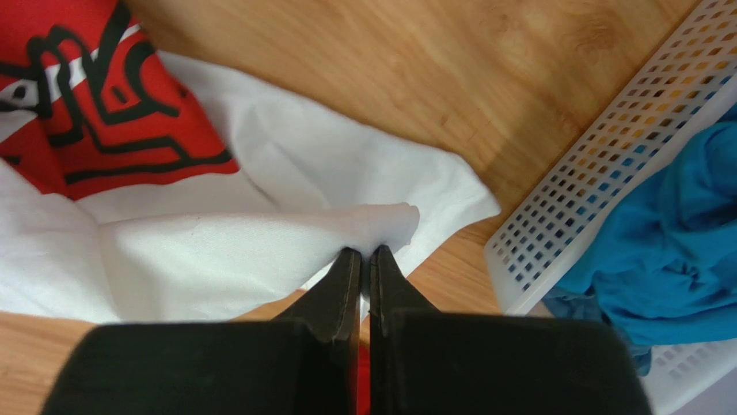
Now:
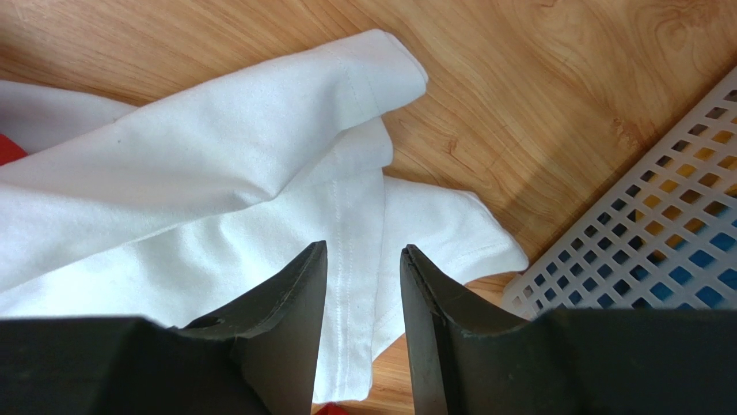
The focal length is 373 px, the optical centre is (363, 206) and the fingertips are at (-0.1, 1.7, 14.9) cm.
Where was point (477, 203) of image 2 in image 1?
[462, 162]
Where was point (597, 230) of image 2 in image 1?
[549, 191]
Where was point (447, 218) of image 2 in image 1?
[441, 171]
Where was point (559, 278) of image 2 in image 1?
[523, 227]
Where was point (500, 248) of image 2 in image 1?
[480, 197]
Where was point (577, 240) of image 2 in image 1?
[537, 196]
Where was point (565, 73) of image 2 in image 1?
[518, 75]
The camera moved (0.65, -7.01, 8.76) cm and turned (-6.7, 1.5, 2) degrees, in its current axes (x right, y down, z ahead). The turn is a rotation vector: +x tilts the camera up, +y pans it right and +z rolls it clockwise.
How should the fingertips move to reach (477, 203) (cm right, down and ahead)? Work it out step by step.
Match in image 1: (462, 162)
Lens distortion: small
Corrected for the turn = (462, 162) rotated by (6.7, -1.5, -2) degrees = (451, 114)
Parallax in y = 114 − 203 = -89 px
Pixels from centre = 114 − 206 = -92 px
Depth = (focal length × move down − pixels from centre × move ahead) / parallax = (373 × (-7.01) − (-92) × 8.76) / (-89) = (-2614.73 − (-805.92)) / (-89) = -1808.81 / (-89) = 20.3 cm
Right of the camera = (x − centre x) × depth / focal length = (477 − 363) × 20.3 / 373 = 6.2 cm
Down from the camera = (y − centre y) × depth / focal length = (203 − 206) × 20.3 / 373 = -0.2 cm
From the fingertips = (right, down, depth) − fingertips = (6.2, -0.2, 20.3) − (-0.1, 1.7, 14.9) = (6.3, -1.9, 5.4) cm
Between the fingers? no
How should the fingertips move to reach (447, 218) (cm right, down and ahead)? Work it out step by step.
Match in image 1: (441, 171)
Lens distortion: small
Corrected for the turn = (441, 171) rotated by (6.7, -1.5, -2) degrees = (430, 124)
Parallax in y = 124 − 218 = -94 px
Pixels from centre = 124 − 206 = -82 px
Depth = (focal length × move down − pixels from centre × move ahead) / parallax = (373 × (-7.01) − (-82) × 8.76) / (-94) = (-2614.73 − (-718.32)) / (-94) = -1896.41 / (-94) = 20.2 cm
Right of the camera = (x − centre x) × depth / focal length = (447 − 363) × 20.2 / 373 = 4.5 cm
Down from the camera = (y − centre y) × depth / focal length = (218 − 206) × 20.2 / 373 = 0.6 cm
From the fingertips = (right, down, depth) − fingertips = (4.5, 0.6, 20.2) − (-0.1, 1.7, 14.9) = (4.6, -1.1, 5.3) cm
Between the fingers? no
